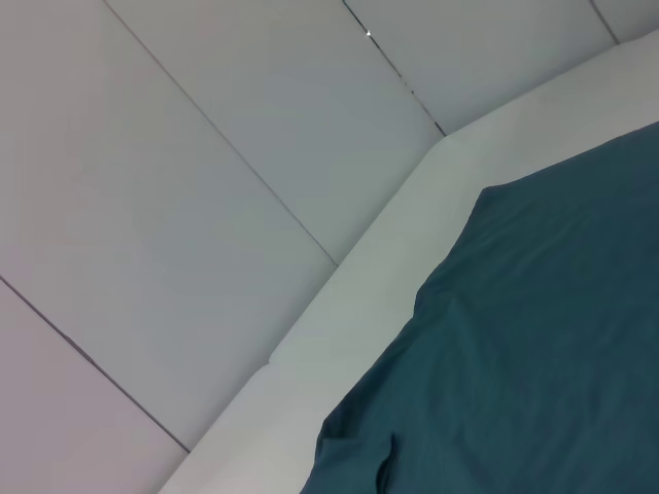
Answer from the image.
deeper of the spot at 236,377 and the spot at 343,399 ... The spot at 236,377.
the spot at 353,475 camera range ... 51.1 cm.
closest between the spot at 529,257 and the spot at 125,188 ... The spot at 529,257.
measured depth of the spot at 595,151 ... 69.1 cm.
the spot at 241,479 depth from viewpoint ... 68.3 cm.
